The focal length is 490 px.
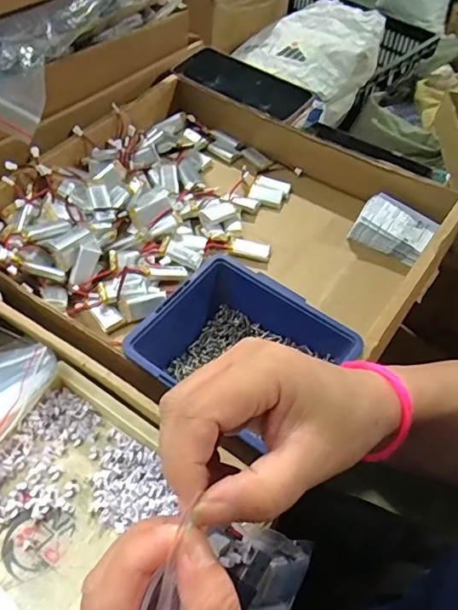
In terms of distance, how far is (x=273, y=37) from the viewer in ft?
4.33

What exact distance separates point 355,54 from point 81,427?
48.55 inches

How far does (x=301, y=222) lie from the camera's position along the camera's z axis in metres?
0.54

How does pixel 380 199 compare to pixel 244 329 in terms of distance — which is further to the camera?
pixel 380 199

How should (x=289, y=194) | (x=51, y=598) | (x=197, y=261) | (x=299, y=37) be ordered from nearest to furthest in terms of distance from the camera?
(x=51, y=598), (x=197, y=261), (x=289, y=194), (x=299, y=37)

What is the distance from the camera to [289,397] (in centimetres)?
19.7

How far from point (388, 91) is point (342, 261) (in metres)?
1.23

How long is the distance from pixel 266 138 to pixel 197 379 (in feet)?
1.48

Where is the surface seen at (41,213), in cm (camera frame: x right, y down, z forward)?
(-17.6, -8.6, 46.7)

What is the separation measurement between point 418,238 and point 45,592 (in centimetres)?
43.5

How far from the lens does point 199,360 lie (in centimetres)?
39.7

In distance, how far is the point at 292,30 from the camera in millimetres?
1291

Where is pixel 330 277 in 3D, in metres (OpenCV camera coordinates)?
(0.100, -0.026, 0.489)

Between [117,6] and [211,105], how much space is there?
14.2 centimetres

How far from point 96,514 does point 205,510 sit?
0.18 meters

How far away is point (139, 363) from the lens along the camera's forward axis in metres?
0.34

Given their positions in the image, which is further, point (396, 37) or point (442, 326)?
point (396, 37)

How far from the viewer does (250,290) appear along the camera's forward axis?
15.87 inches

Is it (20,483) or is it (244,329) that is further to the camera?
(244,329)

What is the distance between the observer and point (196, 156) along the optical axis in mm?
581

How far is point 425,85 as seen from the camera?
57.32 inches

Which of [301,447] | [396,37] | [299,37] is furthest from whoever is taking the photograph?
[396,37]

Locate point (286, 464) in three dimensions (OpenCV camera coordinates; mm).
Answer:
(22, 61, 187)
